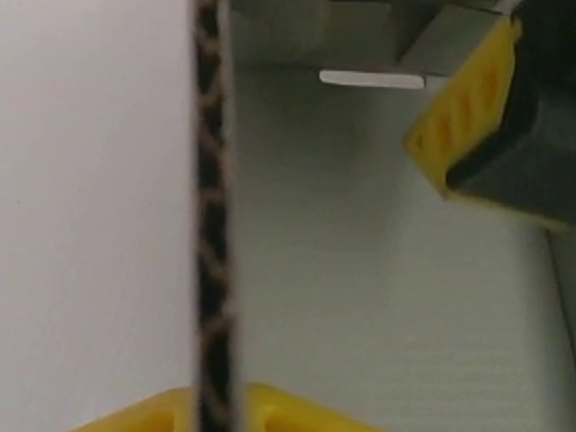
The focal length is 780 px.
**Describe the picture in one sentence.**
A close-up view shows the edge of a corrugated cardboard wall with a pale grey box interior to its right, a yellow and black object at the upper right, and yellow gripper parts at the bottom.

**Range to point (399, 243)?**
about 0.237 m

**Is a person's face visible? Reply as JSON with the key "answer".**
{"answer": "no"}

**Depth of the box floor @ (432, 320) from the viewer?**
about 0.233 m

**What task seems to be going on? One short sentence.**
The gripper seems to be reaching at the edge of a cardboard box, perhaps to grasp its wall or something inside.

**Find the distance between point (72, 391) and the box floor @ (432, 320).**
about 0.107 m

